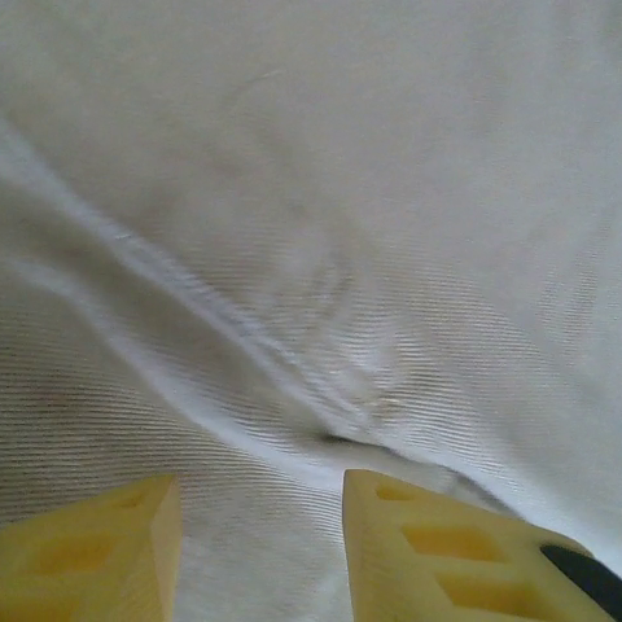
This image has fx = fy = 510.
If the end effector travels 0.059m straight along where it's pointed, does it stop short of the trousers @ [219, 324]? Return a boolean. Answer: false
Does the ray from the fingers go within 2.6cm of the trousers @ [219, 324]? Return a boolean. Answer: true
